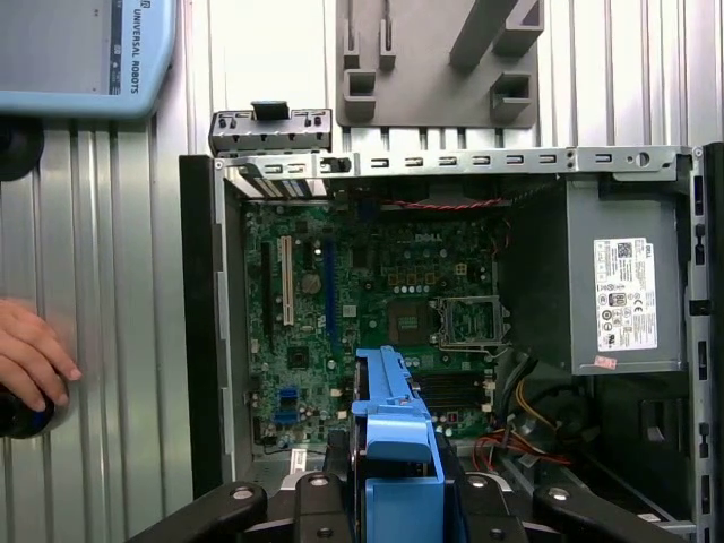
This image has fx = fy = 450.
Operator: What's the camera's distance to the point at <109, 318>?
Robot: approx. 0.457 m
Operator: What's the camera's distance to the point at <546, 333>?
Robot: approx. 0.347 m
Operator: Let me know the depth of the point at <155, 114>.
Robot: approx. 0.456 m
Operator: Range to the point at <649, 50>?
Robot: approx. 0.472 m
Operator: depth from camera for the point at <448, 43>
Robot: approx. 0.456 m
